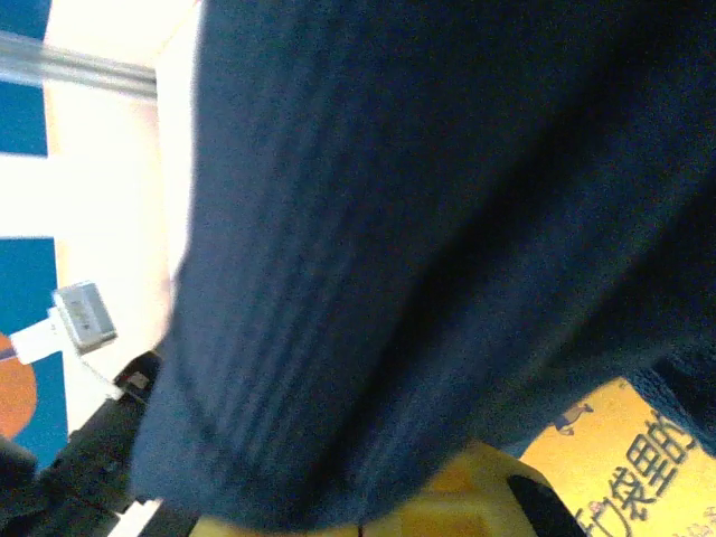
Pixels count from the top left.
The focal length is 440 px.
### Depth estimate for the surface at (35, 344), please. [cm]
27.5 cm.

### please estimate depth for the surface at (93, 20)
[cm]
52.0 cm.

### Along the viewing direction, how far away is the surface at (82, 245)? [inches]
24.1 in.

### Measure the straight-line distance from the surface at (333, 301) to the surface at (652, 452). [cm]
17.5 cm.

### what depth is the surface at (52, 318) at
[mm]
272 mm.

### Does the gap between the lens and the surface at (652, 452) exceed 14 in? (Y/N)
N.

